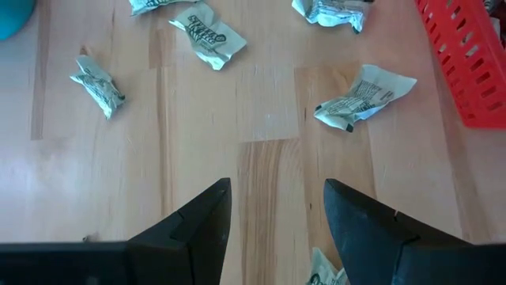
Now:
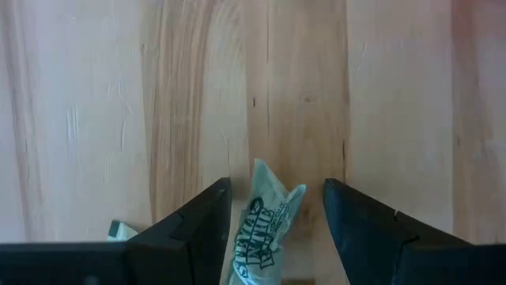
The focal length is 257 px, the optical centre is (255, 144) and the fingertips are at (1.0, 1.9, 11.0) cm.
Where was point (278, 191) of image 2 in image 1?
[330, 271]
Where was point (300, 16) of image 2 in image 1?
[339, 147]
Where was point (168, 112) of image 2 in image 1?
[254, 210]
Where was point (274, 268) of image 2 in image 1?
out of view
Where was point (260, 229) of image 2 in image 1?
out of view
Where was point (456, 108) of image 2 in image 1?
[458, 212]
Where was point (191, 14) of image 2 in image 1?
[268, 149]
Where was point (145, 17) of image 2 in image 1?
[240, 152]
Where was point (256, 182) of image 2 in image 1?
[314, 264]
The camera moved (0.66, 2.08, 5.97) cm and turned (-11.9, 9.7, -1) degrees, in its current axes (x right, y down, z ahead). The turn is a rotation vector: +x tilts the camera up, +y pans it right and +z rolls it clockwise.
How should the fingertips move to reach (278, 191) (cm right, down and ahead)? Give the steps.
Match in image 1: (330, 271)
Lens distortion: small, but the point shifts too little to triangulate reliably
Depth ≈ 10.1 cm
Right of the camera = (x - centre x) * depth / focal length = (278 - 255) * 10.1 / 257 = 0.9 cm
Down from the camera = (y - centre y) * depth / focal length = (191 - 144) * 10.1 / 257 = 1.8 cm
From the fingertips = (right, down, depth) - fingertips = (0.9, 1.8, 10.1) - (1.0, 1.9, 11.0) = (-0.1, -0.1, -0.9) cm
Between the fingers? yes
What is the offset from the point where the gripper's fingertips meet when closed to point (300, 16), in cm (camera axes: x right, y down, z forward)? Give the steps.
Match in image 1: (339, 147)
Lens distortion: small
With the camera's turn undone = (339, 147) rotated by (11.9, -9.7, 1) degrees = (294, 95)
Disparity in y = 95 - 16 = 79 px
Pixels from centre = 95 - 144 = -49 px
Depth = (focal length * move down - pixels from centre * move ahead) / disparity = (257 * 2.08 - (-49) * 5.97) / 79 = (534.56 - (-292.53)) / 79 = 827.09 / 79 = 10.5 cm
Right of the camera = (x - centre x) * depth / focal length = (300 - 255) * 10.5 / 257 = 1.8 cm
Down from the camera = (y - centre y) * depth / focal length = (16 - 144) * 10.5 / 257 = -5.2 cm
From the fingertips = (right, down, depth) - fingertips = (1.8, -5.2, 10.5) - (1.0, 1.9, 11.0) = (0.8, -7.1, -0.5) cm
Between the fingers? no
